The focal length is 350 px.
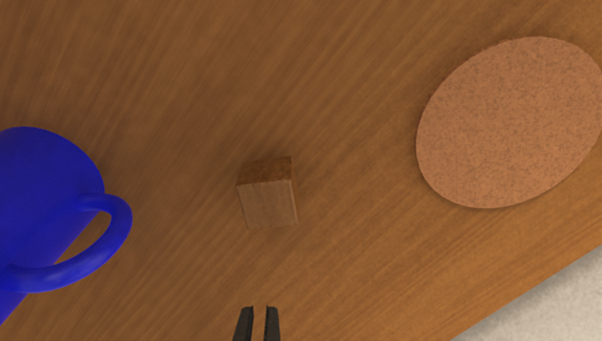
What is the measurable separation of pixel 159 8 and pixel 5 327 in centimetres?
28.8

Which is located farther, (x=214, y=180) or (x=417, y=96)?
(x=214, y=180)

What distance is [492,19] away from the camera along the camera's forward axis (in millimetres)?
169

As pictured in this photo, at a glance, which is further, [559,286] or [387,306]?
[559,286]

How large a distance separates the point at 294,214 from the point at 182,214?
3.20 inches

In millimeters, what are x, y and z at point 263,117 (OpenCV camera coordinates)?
(-21, -29, 194)

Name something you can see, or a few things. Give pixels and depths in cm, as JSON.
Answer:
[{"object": "mug", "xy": [50, 214], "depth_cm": 17.1}, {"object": "coaster", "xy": [510, 121], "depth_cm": 19.0}]

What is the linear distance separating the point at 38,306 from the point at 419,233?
0.945 ft

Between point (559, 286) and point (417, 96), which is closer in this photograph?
point (417, 96)

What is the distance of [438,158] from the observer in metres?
0.201

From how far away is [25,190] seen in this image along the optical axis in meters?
0.164

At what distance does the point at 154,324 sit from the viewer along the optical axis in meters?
0.278

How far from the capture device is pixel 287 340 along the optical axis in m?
0.287

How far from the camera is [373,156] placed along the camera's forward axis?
20.5 cm

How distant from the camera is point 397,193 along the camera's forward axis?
0.218 meters

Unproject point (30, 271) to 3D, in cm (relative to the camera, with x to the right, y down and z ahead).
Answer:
(-11.0, 4.1, 14.2)

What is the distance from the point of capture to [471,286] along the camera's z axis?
0.839 feet

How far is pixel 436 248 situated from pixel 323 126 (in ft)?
0.389
